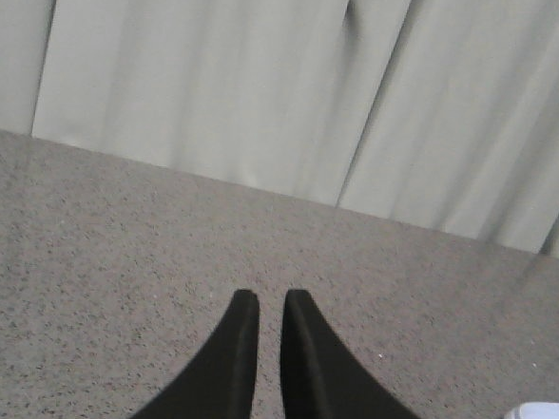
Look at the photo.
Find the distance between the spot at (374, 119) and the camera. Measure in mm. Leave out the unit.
667
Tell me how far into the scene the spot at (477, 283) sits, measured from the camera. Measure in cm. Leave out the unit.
63.7
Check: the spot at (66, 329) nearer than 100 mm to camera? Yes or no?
No
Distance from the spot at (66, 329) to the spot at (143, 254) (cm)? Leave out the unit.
11.9
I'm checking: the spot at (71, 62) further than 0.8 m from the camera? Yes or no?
No
